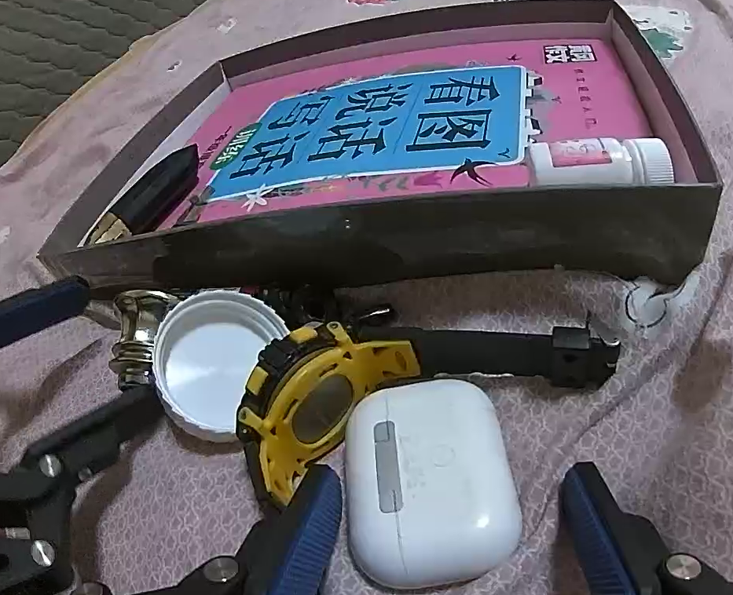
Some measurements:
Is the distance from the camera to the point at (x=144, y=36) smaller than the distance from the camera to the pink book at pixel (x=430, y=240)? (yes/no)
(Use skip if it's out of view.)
No
